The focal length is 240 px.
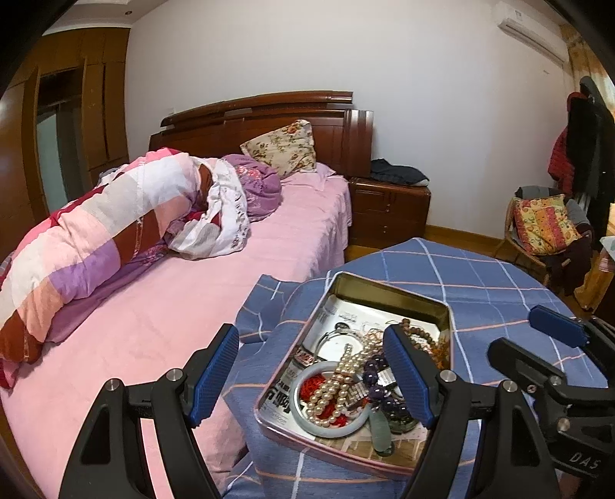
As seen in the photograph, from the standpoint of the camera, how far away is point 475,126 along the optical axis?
4.090 feet

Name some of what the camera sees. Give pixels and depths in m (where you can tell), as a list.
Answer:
- open pink tin (348, 283): 0.294 m
- patterned cushion (545, 227)
- pearl strand (342, 379)
- pale jade bangle (303, 414)
- pink sheet (173, 307): 0.493 m
- rolled quilt (96, 238)

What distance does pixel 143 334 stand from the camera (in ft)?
1.354

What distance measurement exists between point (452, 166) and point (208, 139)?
6.353 ft

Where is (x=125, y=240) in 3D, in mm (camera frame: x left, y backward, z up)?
(497, -496, 67)

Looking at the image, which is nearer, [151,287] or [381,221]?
[151,287]

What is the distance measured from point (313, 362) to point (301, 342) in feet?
0.081

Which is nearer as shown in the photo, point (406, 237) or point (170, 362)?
point (170, 362)

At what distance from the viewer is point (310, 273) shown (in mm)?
685

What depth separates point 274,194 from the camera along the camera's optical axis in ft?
3.195

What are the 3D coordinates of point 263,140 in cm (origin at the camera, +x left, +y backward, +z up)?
(30.5, -137.4, 81.4)

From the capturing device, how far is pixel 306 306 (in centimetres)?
29.7

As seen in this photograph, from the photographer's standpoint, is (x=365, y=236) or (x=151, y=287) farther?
(x=365, y=236)

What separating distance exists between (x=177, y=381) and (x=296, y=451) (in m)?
0.142

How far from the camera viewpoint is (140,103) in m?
1.634

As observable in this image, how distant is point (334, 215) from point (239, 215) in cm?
45.1

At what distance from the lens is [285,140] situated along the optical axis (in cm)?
133.8

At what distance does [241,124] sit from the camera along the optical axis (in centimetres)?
149.3
